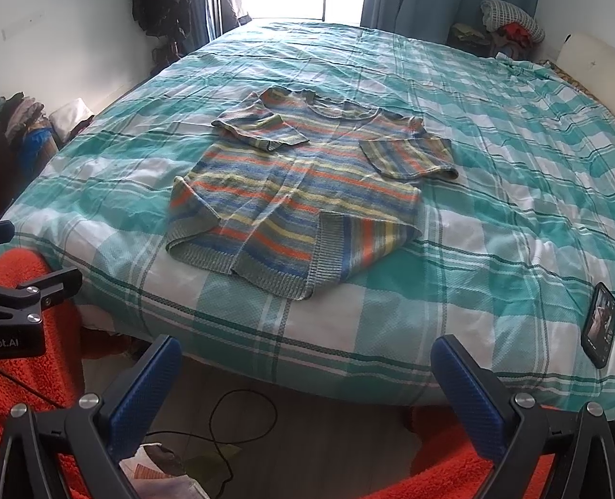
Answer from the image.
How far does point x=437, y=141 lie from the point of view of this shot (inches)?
20.4
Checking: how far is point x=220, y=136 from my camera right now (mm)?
493
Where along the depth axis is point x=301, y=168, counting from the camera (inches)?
16.9
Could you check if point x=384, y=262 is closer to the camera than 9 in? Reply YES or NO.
NO
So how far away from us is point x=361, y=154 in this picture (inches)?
18.7
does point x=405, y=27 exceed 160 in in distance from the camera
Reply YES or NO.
NO
